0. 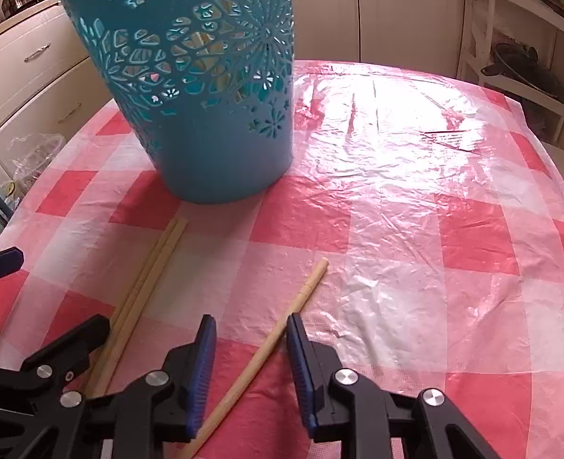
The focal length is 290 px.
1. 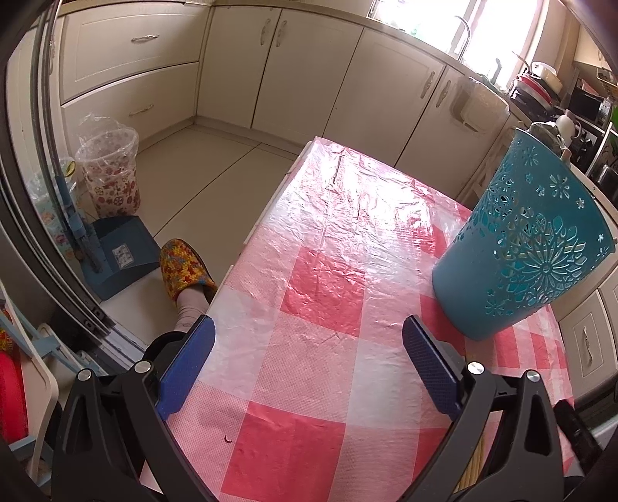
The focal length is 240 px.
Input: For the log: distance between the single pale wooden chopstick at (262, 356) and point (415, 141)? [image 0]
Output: ~19.4 cm
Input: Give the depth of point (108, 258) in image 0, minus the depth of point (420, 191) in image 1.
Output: -15.0 cm
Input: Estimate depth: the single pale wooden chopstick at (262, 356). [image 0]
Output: ~11.9 cm
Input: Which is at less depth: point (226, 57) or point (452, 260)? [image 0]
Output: point (226, 57)
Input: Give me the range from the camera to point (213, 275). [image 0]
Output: ~14.9 cm
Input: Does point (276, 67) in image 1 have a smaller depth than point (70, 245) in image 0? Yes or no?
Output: no
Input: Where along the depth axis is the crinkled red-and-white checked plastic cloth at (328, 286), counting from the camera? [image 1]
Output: ~16.2 cm
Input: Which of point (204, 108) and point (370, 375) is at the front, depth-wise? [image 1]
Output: point (370, 375)
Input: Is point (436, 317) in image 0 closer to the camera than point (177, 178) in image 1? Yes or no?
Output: yes
